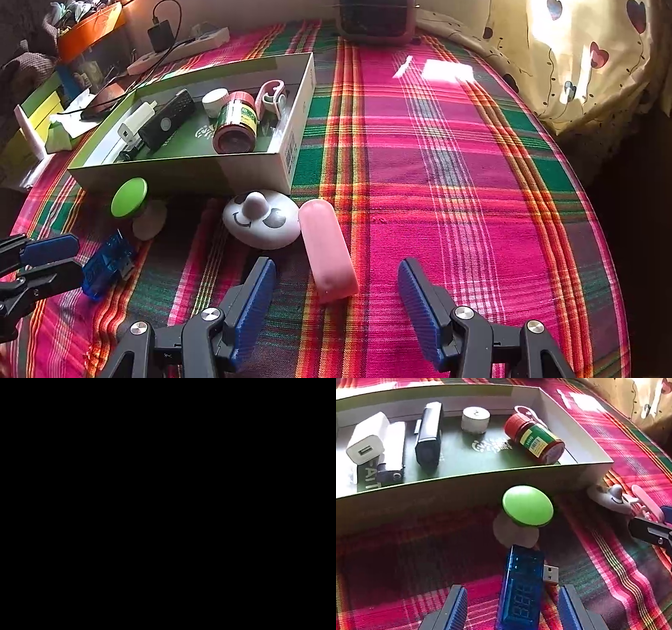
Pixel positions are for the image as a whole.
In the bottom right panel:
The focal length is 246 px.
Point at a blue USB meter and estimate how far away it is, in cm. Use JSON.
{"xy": [521, 592], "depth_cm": 13.5}
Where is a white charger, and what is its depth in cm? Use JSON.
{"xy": [369, 445], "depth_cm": 16.3}
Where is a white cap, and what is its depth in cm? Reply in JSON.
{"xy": [475, 419], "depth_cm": 21.9}
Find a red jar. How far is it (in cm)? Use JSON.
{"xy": [536, 440], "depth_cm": 20.7}
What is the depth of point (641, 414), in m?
0.508
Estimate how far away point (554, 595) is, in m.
0.154
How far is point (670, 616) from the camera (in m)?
0.164
